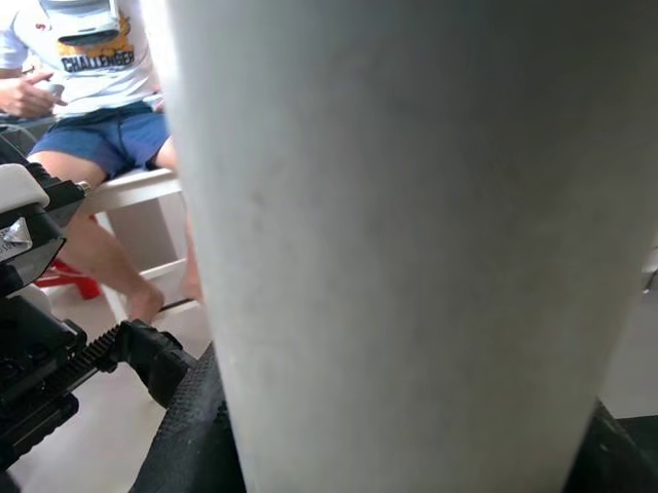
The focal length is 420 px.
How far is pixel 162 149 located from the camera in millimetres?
998

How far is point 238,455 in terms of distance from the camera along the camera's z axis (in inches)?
2.56

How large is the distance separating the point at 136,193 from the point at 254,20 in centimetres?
105.9

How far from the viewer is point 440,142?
43 mm

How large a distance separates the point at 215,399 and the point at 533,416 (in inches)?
1.90

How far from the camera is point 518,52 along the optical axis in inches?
1.57

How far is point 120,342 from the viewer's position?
0.166 metres

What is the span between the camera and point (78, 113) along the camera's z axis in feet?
3.321

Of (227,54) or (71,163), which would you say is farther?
(71,163)

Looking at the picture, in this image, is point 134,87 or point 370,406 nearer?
point 370,406

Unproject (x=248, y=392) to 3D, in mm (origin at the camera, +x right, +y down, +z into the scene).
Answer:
(-12, 22, 60)

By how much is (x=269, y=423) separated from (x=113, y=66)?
117.1 centimetres

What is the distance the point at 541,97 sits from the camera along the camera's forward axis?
0.041 meters

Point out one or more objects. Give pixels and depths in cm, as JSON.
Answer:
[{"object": "leg", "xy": [401, 236], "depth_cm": 4.7}, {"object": "seated person", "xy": [94, 92], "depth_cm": 101.3}]

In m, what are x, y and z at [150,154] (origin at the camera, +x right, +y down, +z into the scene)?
(-0.432, -0.212, 1.003)

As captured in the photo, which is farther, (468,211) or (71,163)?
(71,163)

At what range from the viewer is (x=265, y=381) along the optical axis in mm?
59

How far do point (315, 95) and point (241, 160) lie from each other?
0.46 inches
